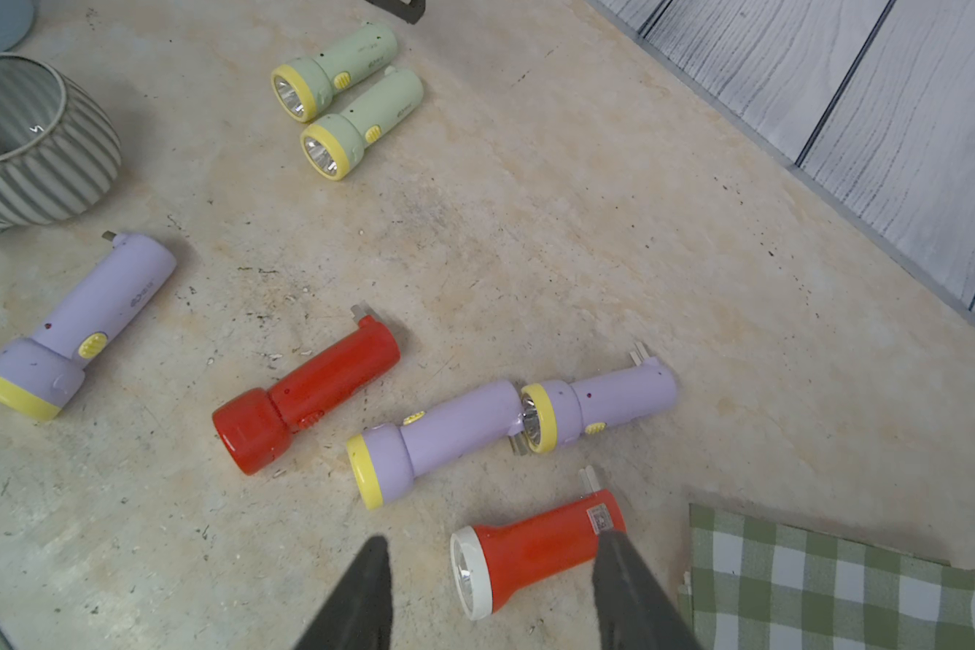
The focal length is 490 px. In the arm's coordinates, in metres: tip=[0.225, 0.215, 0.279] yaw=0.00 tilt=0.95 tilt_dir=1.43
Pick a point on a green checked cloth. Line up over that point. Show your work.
Green checked cloth: pixel (825, 595)
Spot straight below the gripper: (427, 538)
Error right in the picture ≈ 0.279 m
Error up in the picture ≈ -0.032 m
Picture right, in the arm's axes = (cos(yaw), sin(yaw)) = (cos(0.00), sin(0.00)) = (1.000, 0.000)
Picture up, in the arm's axes = (-sin(yaw), cos(yaw)) = (0.000, 1.000)
Move = error right × picture right + error up × picture up = 0.279 × (1.000, 0.000) + (-0.032) × (0.000, 1.000) = (0.279, -0.032) m
New position = tip + move = (0.225, 0.215) + (0.279, -0.032) = (0.504, 0.183) m
Distance to move = √(0.279² + (-0.032)²) = 0.281 m
Lined up to begin with (within 0.02 m)? 0.281 ≥ 0.02, so no
